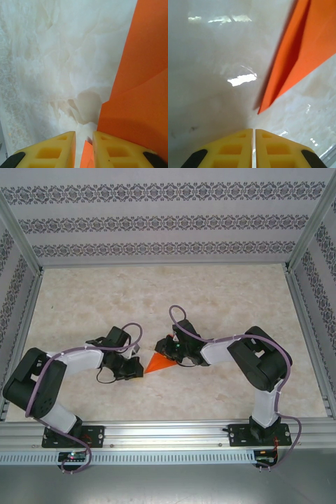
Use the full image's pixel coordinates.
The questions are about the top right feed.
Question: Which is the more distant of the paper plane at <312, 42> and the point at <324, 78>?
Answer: the point at <324, 78>

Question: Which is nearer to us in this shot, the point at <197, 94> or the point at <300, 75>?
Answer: the point at <197, 94>

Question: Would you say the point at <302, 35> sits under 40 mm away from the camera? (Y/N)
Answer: N

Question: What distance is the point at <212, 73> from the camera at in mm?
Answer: 68 mm

